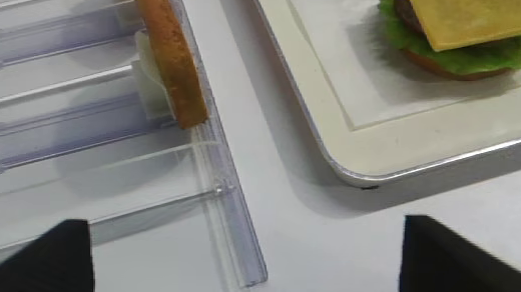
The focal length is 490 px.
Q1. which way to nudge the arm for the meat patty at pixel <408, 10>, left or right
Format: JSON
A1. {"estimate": "right"}

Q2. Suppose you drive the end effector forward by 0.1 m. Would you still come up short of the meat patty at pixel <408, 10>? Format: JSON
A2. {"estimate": true}

